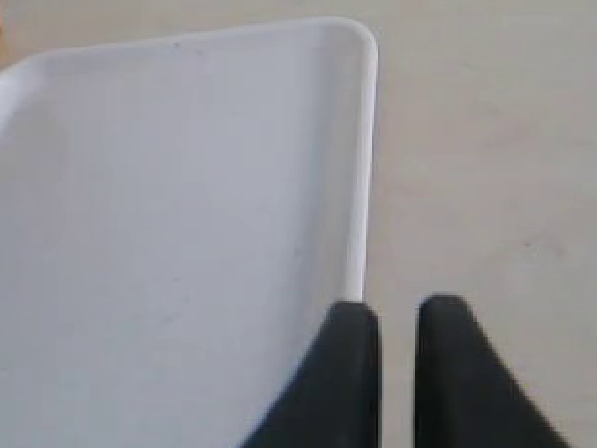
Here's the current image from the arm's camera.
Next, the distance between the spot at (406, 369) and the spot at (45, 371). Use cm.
13.0 cm
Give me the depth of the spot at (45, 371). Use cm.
36.0 cm
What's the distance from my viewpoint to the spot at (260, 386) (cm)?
33.0 cm
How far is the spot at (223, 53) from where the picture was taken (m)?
0.477 m
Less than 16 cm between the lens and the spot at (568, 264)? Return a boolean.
false
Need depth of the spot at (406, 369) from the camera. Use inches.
12.6 in
